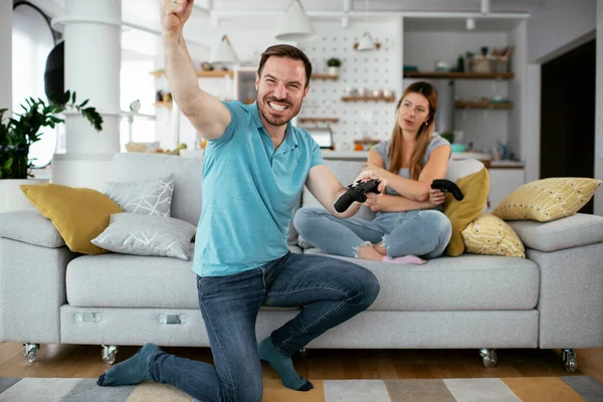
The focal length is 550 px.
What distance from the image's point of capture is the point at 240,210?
1.66 meters

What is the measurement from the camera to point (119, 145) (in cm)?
446

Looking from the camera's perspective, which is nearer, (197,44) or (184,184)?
(184,184)

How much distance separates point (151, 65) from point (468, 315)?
8008 mm

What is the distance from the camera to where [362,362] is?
225 cm

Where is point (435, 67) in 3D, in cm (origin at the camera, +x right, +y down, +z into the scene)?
(178, -177, 736)

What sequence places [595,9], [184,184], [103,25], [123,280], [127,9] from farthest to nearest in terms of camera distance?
[127,9] > [595,9] > [103,25] > [184,184] > [123,280]

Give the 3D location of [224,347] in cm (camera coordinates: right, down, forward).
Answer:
(-23, 43, 164)

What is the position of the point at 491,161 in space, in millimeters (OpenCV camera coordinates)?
(2419, -504, 7031)

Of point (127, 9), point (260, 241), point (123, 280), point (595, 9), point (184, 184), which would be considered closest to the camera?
point (260, 241)

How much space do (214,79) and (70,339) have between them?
6.32 meters

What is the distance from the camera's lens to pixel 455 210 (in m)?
2.35

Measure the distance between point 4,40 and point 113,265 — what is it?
4.12 metres

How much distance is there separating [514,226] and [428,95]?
27.2 inches

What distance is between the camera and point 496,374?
2.12 m

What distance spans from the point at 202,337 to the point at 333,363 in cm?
54

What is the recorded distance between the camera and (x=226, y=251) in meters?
1.68

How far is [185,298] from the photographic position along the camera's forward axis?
6.91ft

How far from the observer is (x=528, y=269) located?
84.3 inches

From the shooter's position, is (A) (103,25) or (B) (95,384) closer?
(B) (95,384)

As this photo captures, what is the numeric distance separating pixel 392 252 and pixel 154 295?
0.94 m

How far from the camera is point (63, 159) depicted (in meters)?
4.29

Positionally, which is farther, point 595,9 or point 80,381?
point 595,9
